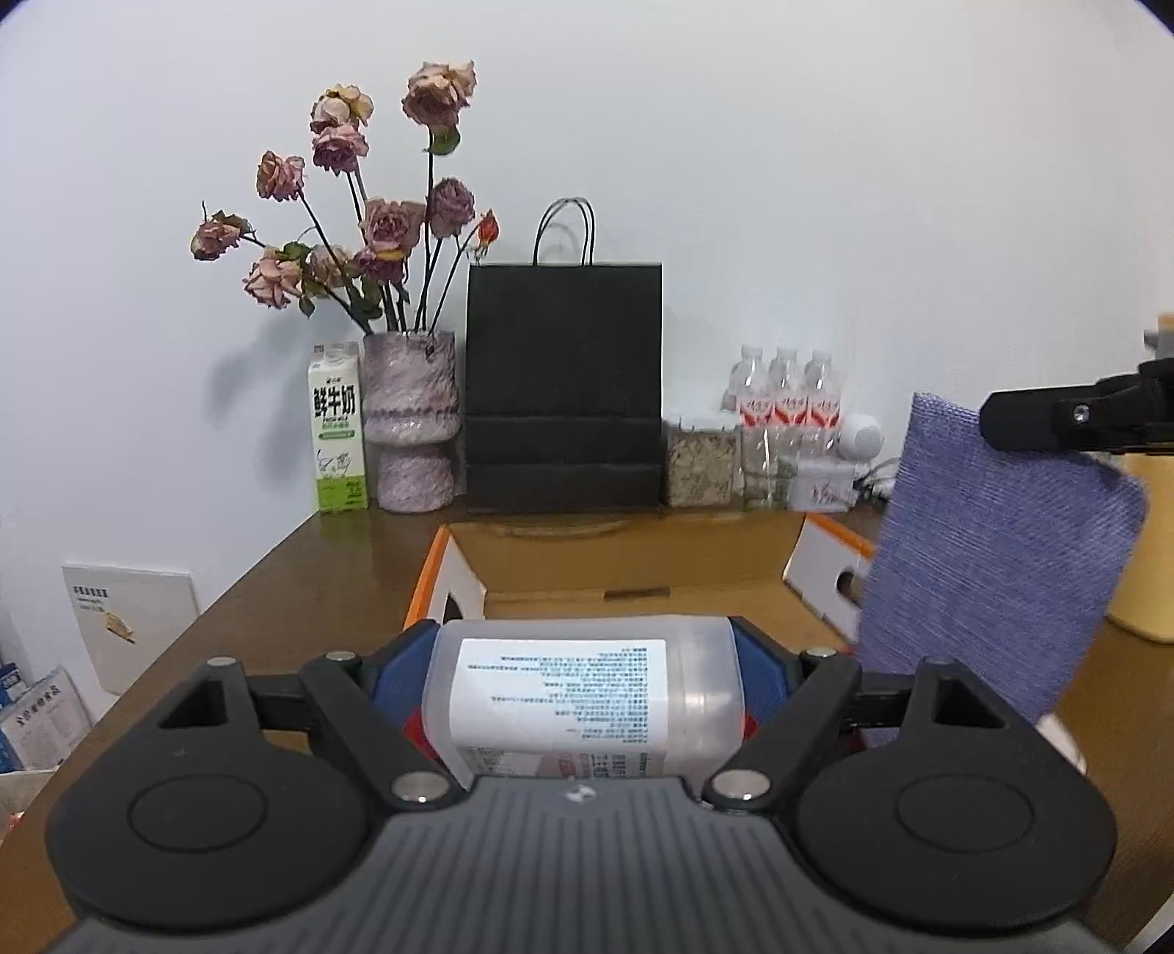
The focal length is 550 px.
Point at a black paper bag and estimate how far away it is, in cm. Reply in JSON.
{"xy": [563, 387], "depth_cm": 70.0}
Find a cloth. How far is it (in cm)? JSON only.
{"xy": [991, 558], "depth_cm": 14.1}
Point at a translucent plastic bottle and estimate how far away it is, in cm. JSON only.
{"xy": [587, 697], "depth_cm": 11.9}
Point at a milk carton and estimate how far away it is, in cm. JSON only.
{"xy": [338, 428], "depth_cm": 70.2}
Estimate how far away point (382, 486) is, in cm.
72.6
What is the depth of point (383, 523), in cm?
67.7
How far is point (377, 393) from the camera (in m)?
0.679
